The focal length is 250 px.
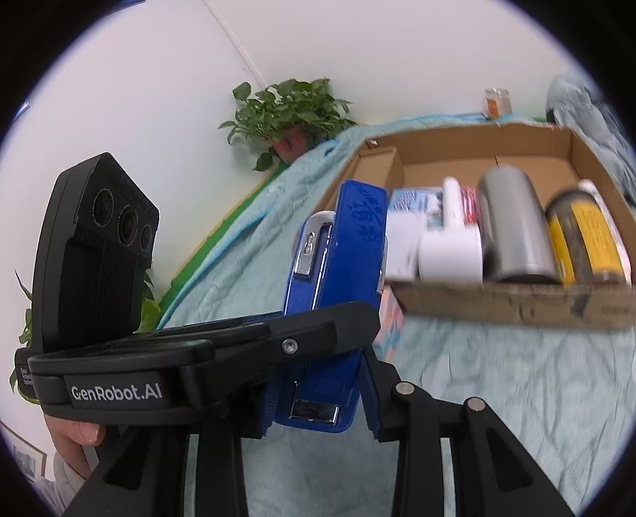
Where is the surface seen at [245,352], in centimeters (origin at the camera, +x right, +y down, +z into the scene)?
(-2.1, 2.2, 6.4)

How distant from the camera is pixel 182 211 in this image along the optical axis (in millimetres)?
726

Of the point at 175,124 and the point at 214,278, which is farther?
the point at 175,124

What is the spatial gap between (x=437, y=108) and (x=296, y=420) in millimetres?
967

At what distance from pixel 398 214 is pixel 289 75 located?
0.892 m

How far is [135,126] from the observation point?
51.6 centimetres

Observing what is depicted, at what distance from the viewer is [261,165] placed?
0.899 m

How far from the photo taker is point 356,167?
404 mm

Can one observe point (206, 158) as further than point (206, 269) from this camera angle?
Yes

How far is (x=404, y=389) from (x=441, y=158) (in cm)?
48.9

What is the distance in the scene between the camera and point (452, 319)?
0.215 meters

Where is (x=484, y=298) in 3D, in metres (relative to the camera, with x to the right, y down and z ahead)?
(0.133, 0.020, 0.166)

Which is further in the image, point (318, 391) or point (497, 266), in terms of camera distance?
point (497, 266)

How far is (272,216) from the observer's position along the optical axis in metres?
0.516

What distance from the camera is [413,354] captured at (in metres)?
0.220

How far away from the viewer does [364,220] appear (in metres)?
0.115

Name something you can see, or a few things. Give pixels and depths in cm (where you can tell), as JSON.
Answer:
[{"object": "yellow-labelled jar", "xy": [584, 238]}, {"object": "white tube", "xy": [448, 238], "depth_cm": 18.2}, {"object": "grey cylinder", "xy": [516, 226], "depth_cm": 15.9}]

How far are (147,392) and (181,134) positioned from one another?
2.994 ft
